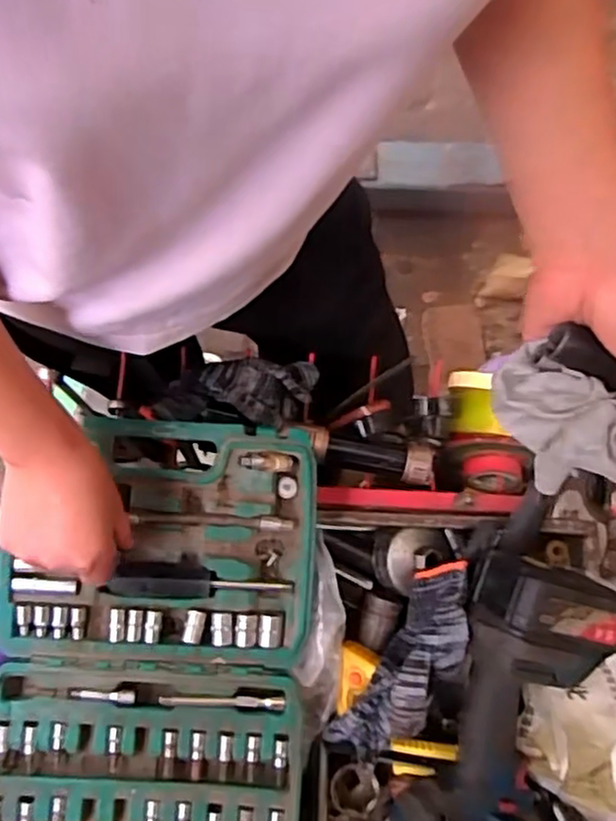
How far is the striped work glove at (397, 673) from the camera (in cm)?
57.3
